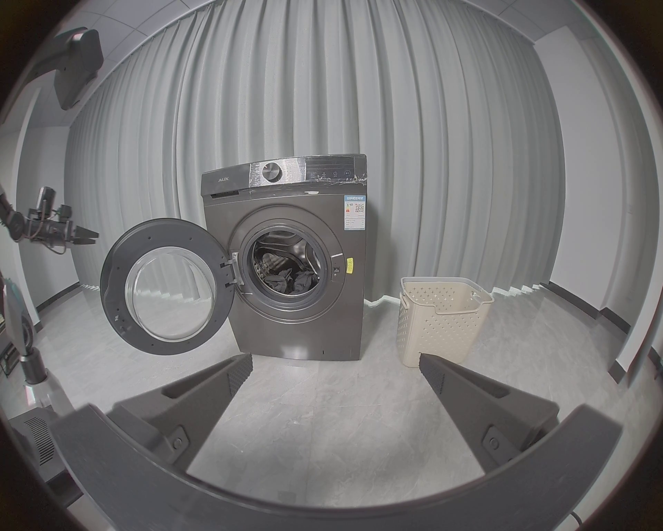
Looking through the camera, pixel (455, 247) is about 44.1 in away.
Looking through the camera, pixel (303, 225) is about 22.9 in away.
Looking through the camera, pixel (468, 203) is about 39.5 in away.
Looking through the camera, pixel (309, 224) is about 22.7 in away.
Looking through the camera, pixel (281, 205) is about 21.9 in away.
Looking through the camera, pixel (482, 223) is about 40.7 in away.
